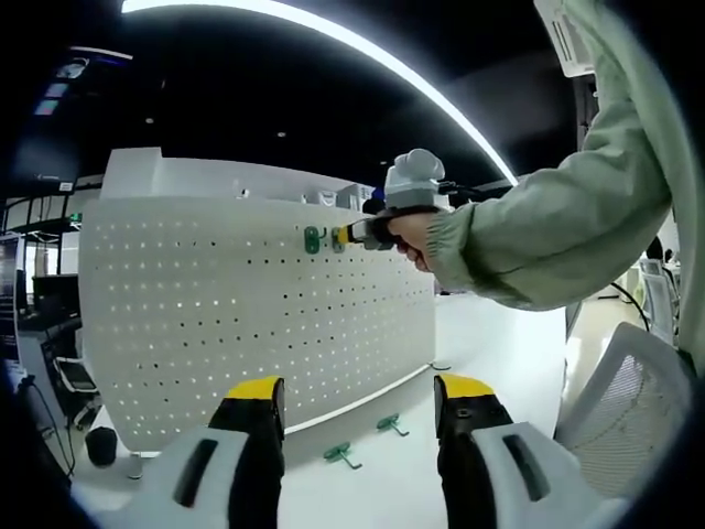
1. Depth of pixel <282, 138> from the viewer?
1. 3.7 m
2. 2.4 m
2.
2. What's the 3D distance pixel <360, 191> to pixel <350, 75>?
1. 0.5 m
2. 3.1 m
3. 1.7 m
4. 0.9 m
3.
3. need distance pixel <263, 412> to pixel <427, 107>
1. 1.0 m
2. 1.8 m
3. 3.0 m
4. 5.1 m
3.
4. Need depth of pixel <347, 266> from the camera.
1. 0.4 m
2. 0.9 m
1.
5. quick q: pixel <263, 412> farther from cam than pixel <525, 107>?
1. No
2. Yes
1.
6. Tell me the distance between the camera and pixel <427, 107>.
1. 2.2 m
2. 0.8 m
3. 0.5 m
4. 1.3 m
1.
